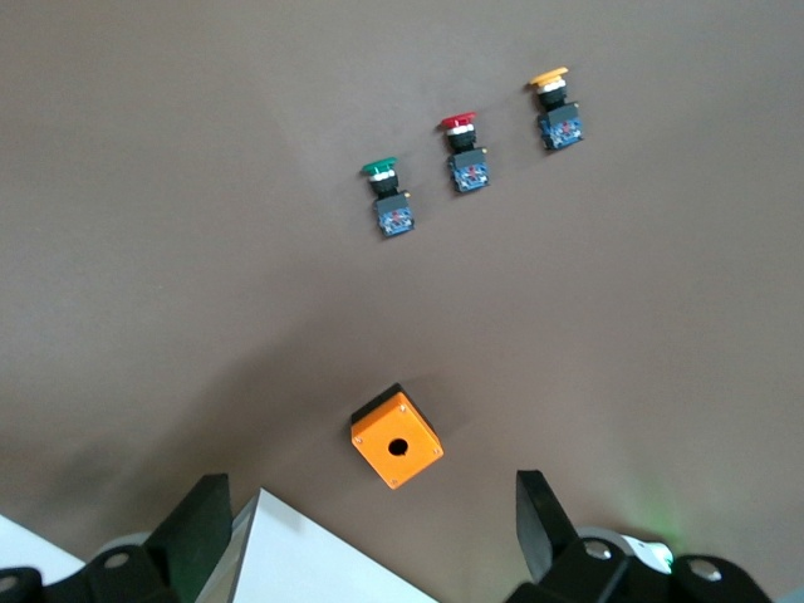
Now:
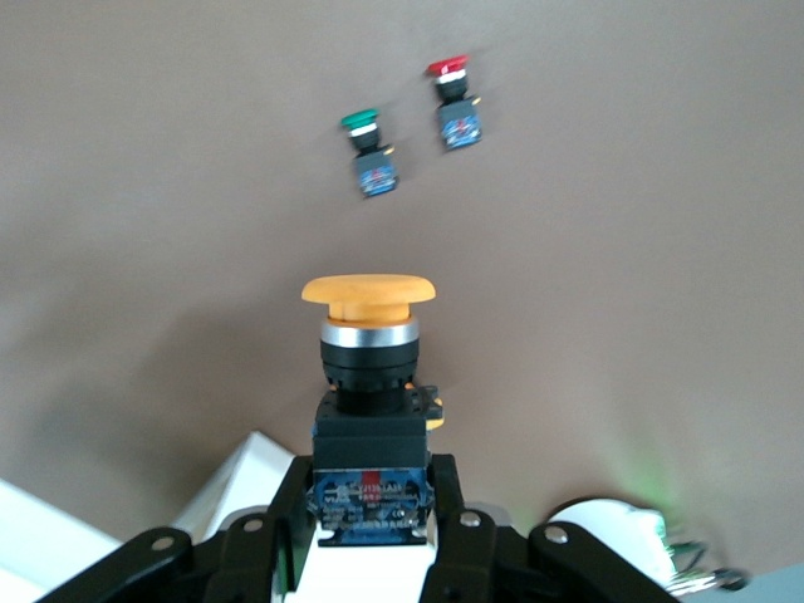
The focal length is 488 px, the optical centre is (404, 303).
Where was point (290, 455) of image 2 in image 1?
[298, 514]
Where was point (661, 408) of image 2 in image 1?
[660, 435]
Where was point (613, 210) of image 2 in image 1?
[604, 246]
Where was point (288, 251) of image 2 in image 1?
[305, 293]
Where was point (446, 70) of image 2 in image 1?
[457, 124]
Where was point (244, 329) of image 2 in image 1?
[256, 376]
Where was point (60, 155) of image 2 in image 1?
[79, 201]
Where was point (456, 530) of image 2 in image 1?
on the gripper
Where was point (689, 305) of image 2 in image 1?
[674, 332]
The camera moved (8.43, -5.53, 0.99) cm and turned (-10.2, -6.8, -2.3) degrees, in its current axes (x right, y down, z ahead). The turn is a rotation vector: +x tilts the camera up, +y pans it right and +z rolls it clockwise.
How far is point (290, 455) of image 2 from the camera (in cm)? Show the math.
Same point in image 1: (298, 514)
Lens distortion: small
Without the rotation = (298, 514) rotated by (10.2, 6.8, 2.3) degrees = (356, 412)
Shift in x = 356 − 290 = 66 px
Pixels from centre = 356 − 404 = -48 px
Depth = (focal length × move right − pixels from centre × move ahead) ÷ shift = (488 × 8.43 − (-48) × 0.99) ÷ 66 = (4113.84 − (-47.52)) ÷ 66 = 4161.36 ÷ 66 = 63.1 cm
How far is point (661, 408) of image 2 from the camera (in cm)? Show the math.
Same point in image 1: (660, 435)
Lens distortion: small
Without the rotation = (660, 435) rotated by (10.2, 6.8, 2.3) degrees = (724, 363)
Shift in x = 724 − 661 = 63 px
Pixels from centre = 724 − 404 = 320 px
Depth = (focal length × move right − pixels from centre × move ahead) ÷ shift = (488 × 8.43 − 320 × 0.99) ÷ 63 = (4113.84 − 316.8) ÷ 63 = 3797.04 ÷ 63 = 60.3 cm
